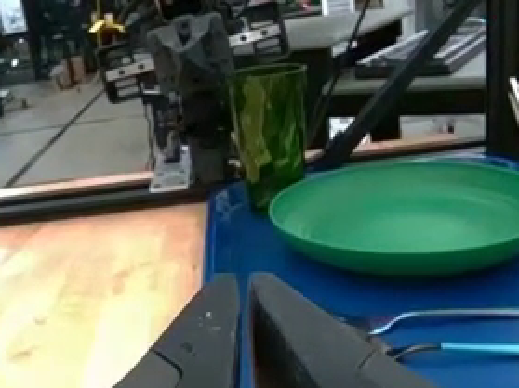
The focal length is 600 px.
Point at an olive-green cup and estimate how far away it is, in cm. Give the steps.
Location: (268, 88)
Opposite edges: (237, 138), (304, 138)
Size in the image = 304 - 237 = 67 px
Actual size: about 7.4 cm
Distance = focal length * actual size / size in the image = 600 * 7.4 / 67 = 66.3 cm
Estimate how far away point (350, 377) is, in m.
0.07
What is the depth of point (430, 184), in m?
0.63
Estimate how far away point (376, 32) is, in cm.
113.2
